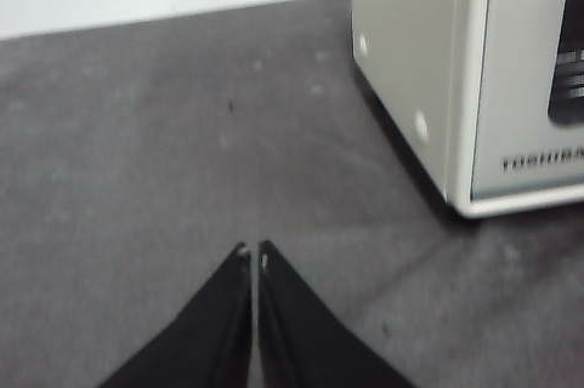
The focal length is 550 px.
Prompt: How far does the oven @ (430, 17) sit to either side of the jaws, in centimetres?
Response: 8.4 centimetres to the right

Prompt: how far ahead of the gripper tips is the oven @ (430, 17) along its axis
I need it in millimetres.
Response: 153 millimetres

